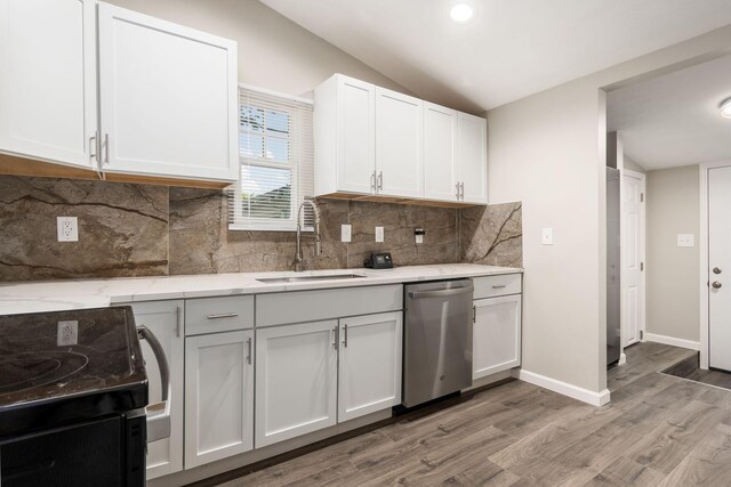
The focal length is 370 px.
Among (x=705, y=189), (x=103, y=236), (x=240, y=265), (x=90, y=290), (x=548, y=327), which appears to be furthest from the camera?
(x=705, y=189)

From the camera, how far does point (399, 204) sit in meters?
3.19

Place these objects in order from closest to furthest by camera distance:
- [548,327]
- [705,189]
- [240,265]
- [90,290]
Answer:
1. [90,290]
2. [240,265]
3. [548,327]
4. [705,189]

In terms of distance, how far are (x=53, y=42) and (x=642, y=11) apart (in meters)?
2.87

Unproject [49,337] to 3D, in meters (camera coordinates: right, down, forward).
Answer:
(-0.70, 0.21, 0.82)

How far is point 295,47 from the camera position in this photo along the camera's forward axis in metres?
2.68

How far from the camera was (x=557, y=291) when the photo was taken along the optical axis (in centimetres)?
281

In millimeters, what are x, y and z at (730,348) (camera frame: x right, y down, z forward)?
(3470, 999, 3537)

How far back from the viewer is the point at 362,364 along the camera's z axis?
7.10 feet

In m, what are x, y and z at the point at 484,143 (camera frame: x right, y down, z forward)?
(1.05, -0.89, 3.29)

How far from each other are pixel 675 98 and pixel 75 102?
383 cm

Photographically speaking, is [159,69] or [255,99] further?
[255,99]

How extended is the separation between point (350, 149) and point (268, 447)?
5.99ft

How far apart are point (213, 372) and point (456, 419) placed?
1532mm

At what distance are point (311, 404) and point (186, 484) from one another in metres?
0.66

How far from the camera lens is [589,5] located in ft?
6.79

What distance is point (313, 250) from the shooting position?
8.90 ft

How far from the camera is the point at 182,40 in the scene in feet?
6.31

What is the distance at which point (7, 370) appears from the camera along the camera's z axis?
1.98 feet

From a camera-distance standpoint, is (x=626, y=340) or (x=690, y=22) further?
(x=626, y=340)

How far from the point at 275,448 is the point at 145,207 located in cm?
152

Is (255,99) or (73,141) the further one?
(255,99)

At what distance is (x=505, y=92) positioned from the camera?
9.89 ft
